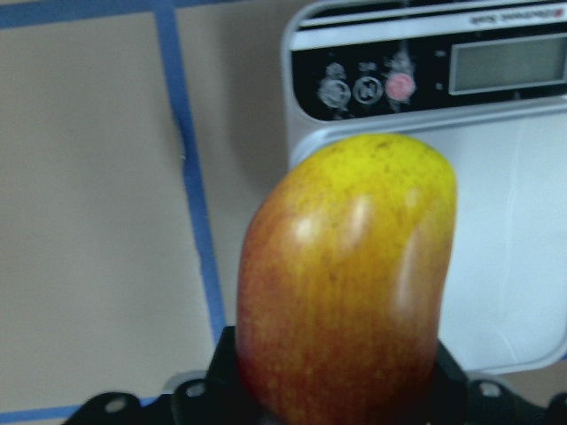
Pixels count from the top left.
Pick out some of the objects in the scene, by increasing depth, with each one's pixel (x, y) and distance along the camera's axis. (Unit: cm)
- white digital scale: [483, 83], 19.0 cm
- blue tape: [184, 122], 21.3 cm

